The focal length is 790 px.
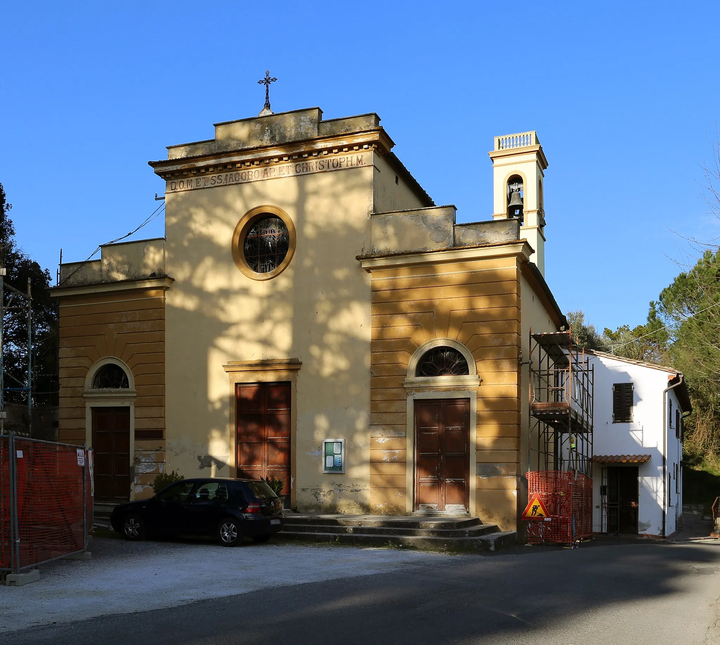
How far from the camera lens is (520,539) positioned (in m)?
17.0

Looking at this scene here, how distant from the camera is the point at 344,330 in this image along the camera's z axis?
1923 centimetres

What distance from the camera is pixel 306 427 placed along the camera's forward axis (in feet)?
63.4

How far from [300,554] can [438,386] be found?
5655mm

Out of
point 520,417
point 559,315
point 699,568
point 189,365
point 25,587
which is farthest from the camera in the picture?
point 559,315

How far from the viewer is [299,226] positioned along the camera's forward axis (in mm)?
20031

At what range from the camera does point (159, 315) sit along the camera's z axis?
2123 cm

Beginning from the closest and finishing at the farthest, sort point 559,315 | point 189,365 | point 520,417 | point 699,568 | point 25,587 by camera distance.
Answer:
point 25,587
point 699,568
point 520,417
point 189,365
point 559,315

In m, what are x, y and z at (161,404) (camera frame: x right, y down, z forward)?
(-5.24, 2.16, 20.80)

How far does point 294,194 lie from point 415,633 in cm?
1434

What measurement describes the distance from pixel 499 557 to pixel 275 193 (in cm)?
1084

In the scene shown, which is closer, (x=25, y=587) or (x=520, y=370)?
(x=25, y=587)

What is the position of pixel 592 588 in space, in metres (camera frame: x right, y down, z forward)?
(3.07, 3.51, 10.41)

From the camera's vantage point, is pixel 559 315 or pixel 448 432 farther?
pixel 559 315

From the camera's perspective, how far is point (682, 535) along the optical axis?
2889 centimetres

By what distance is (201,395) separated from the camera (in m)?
20.5

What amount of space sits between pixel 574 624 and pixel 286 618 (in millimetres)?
2939

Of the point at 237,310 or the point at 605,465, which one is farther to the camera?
the point at 605,465

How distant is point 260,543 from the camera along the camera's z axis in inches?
623

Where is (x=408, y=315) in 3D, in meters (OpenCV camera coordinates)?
(1.14, -0.17, 18.52)

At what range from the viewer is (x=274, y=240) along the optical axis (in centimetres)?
2050

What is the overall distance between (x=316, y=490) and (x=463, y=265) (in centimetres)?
638

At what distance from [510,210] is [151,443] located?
42.7 ft
